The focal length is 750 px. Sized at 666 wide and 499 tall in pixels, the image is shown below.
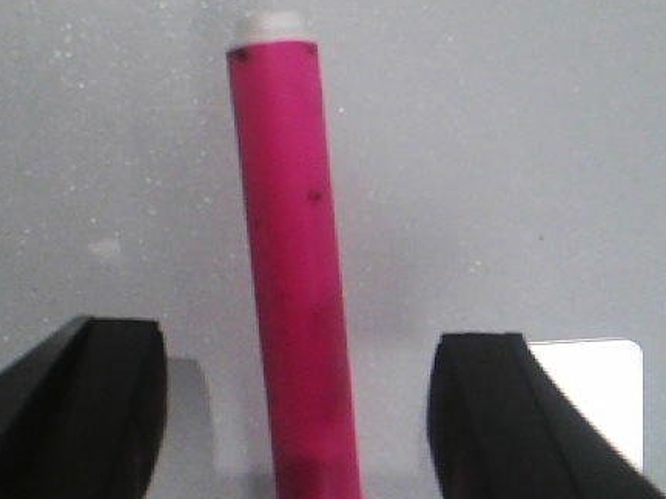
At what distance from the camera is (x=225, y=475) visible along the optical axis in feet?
0.48

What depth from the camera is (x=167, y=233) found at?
0.14 m

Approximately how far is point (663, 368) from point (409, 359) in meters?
0.05

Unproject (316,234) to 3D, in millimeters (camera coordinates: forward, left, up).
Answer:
(127, 3, 2)

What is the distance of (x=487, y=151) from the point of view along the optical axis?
0.465 feet

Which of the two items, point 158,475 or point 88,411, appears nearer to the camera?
point 88,411

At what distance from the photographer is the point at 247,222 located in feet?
0.43

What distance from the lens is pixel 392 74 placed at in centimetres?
13.8

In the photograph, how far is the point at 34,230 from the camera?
135 millimetres

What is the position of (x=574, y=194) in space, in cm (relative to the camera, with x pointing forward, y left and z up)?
(14.5, -4.6, 1.0)

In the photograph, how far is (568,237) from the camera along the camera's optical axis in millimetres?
146

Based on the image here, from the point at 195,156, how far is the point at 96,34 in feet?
0.09

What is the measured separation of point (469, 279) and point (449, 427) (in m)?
0.05

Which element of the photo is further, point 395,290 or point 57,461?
point 395,290

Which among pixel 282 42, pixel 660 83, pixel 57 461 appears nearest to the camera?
pixel 57 461

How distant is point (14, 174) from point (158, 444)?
5.5 centimetres

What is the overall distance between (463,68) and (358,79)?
2.0 cm

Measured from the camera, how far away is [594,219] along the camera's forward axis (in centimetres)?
14.6

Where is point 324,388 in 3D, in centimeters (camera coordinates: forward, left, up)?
(13.1, 0.1, -2.4)

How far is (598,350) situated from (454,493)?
6.2cm

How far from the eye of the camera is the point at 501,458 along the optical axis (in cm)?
8.5

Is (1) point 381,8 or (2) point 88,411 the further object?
(1) point 381,8

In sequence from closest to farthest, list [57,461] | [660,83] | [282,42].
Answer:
[57,461]
[282,42]
[660,83]
